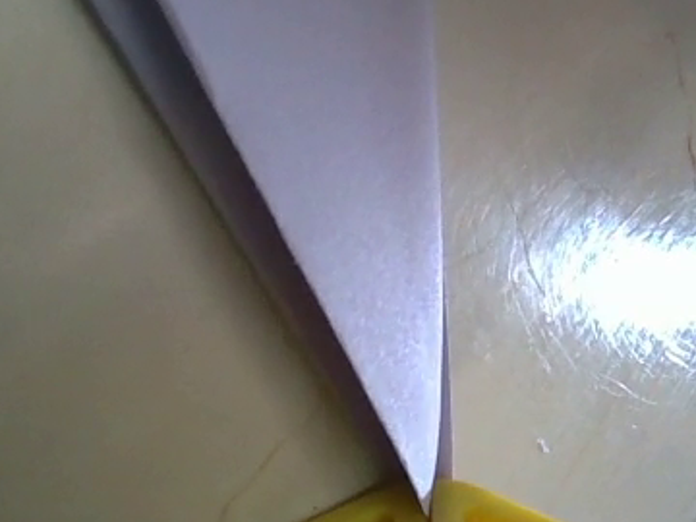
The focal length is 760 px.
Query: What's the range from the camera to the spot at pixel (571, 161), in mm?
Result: Roughly 103 mm from the viewpoint.
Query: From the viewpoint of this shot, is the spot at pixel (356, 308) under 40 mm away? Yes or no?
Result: no
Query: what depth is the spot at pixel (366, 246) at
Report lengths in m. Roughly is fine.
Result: Depth: 0.08 m.
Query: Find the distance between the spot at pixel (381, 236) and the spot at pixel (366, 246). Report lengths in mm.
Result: Straight line: 2 mm.
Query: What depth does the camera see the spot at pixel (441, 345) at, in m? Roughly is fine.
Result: 0.09 m or so.
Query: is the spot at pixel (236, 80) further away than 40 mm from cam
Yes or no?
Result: yes
